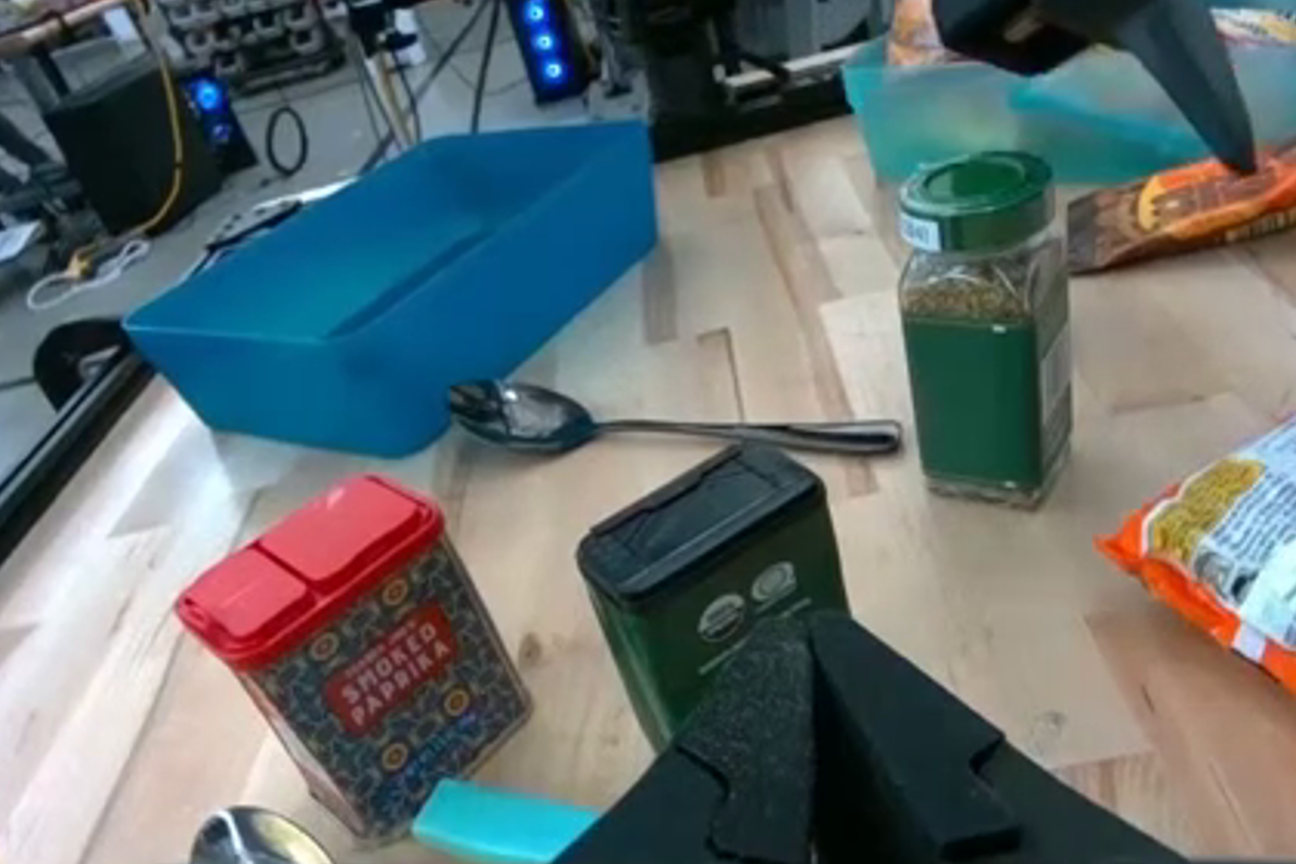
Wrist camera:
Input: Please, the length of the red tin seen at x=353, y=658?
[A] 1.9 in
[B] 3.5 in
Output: [B] 3.5 in
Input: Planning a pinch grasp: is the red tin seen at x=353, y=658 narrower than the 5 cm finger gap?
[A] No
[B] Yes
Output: [A] No
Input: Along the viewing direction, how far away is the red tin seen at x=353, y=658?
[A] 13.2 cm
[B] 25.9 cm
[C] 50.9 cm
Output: [B] 25.9 cm
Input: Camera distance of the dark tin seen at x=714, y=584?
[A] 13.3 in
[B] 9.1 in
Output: [B] 9.1 in
